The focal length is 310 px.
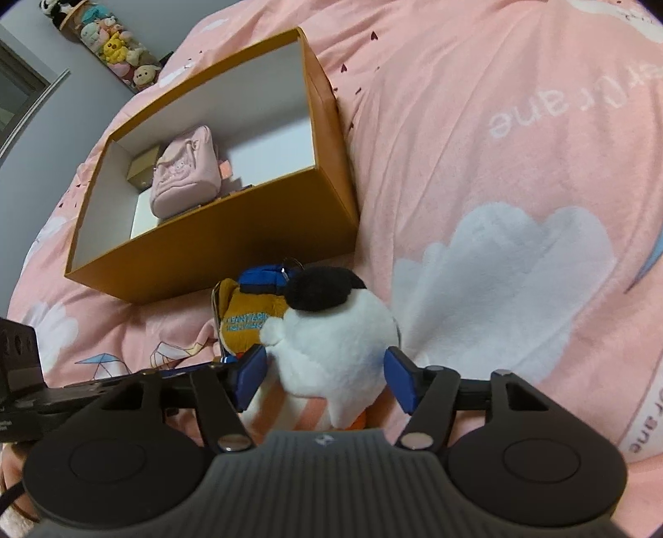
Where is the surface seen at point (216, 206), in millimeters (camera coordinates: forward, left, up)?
(186, 71, 47)

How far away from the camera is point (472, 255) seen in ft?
0.459

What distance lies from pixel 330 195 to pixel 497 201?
101mm

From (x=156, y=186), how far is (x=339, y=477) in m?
0.372

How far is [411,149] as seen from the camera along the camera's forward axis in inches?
7.33

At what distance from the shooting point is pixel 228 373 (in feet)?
0.324

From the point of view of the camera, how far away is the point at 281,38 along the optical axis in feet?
0.817

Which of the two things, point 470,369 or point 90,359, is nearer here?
point 470,369

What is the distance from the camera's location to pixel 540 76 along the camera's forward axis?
11.3 cm

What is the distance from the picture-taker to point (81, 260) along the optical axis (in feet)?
0.898

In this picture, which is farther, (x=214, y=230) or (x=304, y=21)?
(x=304, y=21)

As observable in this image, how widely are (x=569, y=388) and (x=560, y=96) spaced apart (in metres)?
0.138

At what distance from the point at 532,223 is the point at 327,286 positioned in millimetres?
99

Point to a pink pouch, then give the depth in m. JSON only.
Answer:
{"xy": [184, 177], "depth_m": 0.305}

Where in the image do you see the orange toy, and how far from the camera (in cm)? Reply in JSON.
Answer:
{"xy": [246, 318], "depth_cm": 20.7}

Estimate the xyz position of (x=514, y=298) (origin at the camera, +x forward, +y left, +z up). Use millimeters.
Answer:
(125, -86, -8)

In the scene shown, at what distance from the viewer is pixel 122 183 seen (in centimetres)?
34.8

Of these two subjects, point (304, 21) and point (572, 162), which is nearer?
point (572, 162)

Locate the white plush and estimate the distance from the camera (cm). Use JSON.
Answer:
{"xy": [335, 343], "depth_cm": 13.3}

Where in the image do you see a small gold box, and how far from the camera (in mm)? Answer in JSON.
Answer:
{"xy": [140, 169], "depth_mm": 348}

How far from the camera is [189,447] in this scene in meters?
0.052
